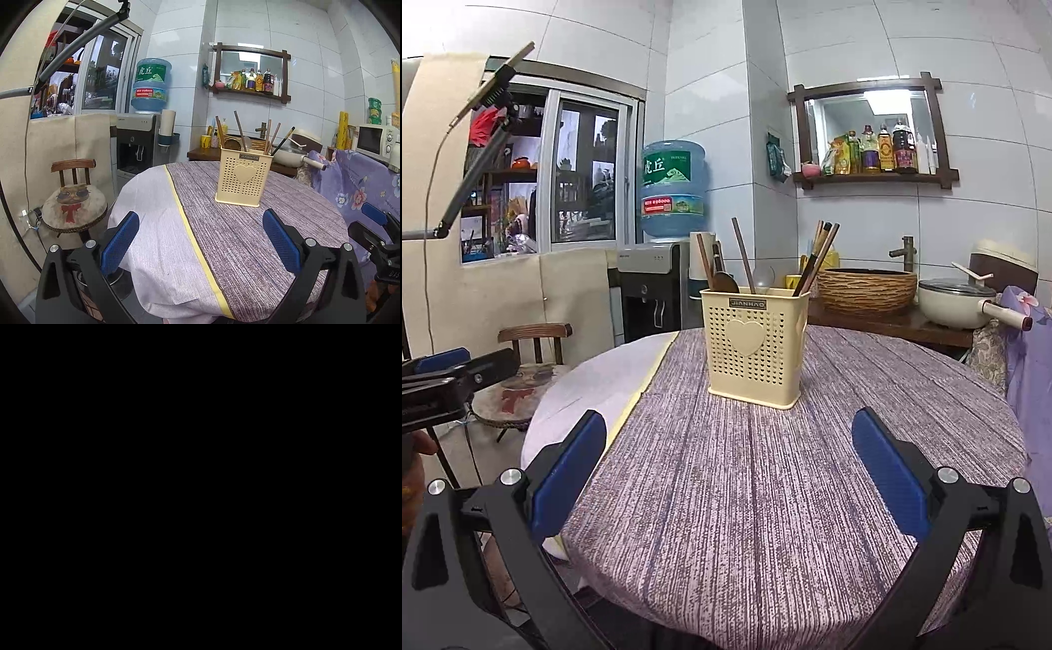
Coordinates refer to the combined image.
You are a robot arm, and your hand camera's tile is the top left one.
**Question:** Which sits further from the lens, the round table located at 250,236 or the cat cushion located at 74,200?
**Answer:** the cat cushion

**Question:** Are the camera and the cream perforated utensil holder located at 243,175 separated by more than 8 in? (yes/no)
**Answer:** yes

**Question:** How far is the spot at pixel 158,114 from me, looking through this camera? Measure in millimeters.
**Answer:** about 898 mm

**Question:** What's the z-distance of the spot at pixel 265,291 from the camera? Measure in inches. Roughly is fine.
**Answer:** about 6 in

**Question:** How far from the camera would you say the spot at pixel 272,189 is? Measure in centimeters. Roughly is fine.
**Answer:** about 54 cm

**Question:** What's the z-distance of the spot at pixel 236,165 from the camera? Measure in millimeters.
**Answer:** about 387 mm

